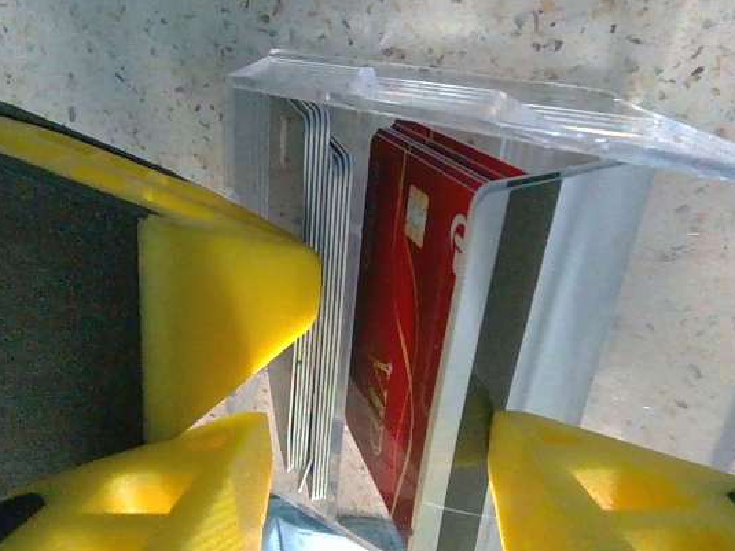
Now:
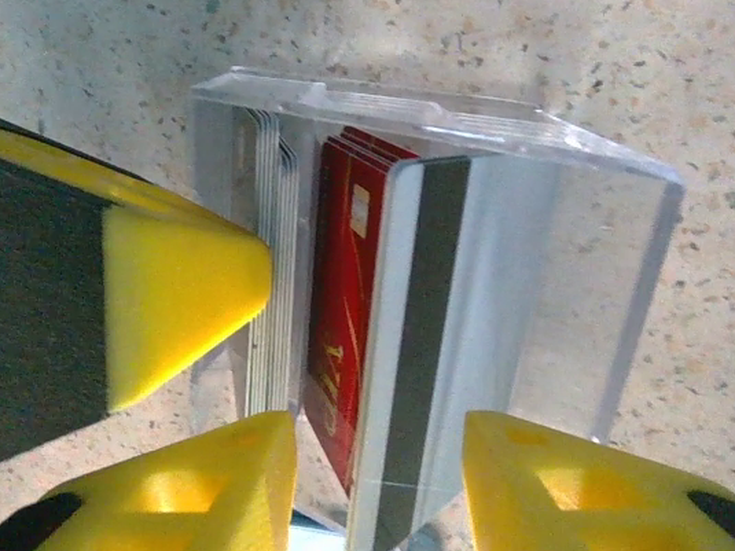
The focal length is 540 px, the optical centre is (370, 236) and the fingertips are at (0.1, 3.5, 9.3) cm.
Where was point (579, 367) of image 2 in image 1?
[651, 384]
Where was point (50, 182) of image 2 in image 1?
[75, 185]
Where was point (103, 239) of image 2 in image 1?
[140, 252]
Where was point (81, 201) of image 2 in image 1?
[113, 208]
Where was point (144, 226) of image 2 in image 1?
[186, 237]
